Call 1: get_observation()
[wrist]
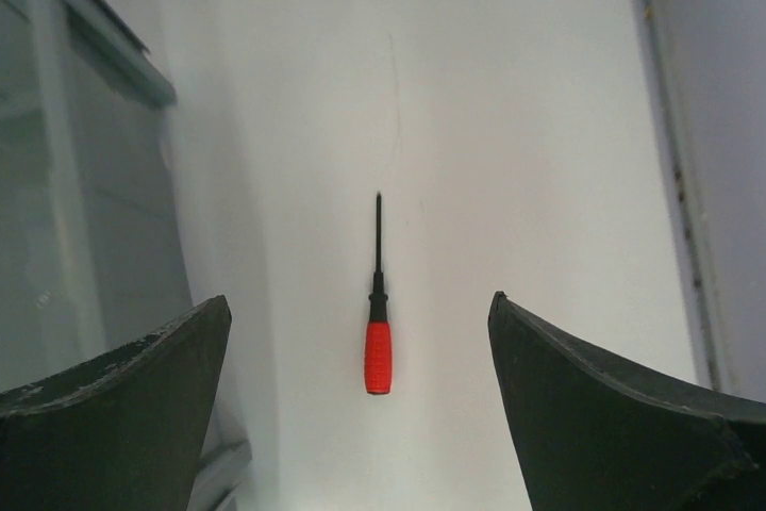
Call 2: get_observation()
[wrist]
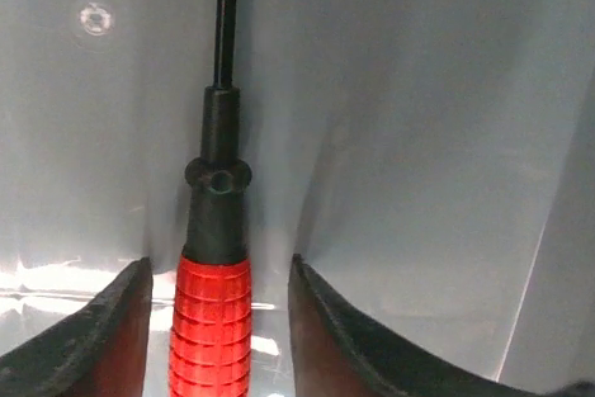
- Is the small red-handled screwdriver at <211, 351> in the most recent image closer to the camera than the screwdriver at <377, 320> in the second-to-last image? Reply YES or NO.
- YES.
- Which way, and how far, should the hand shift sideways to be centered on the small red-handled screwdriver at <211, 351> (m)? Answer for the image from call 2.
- 0.002 m left.
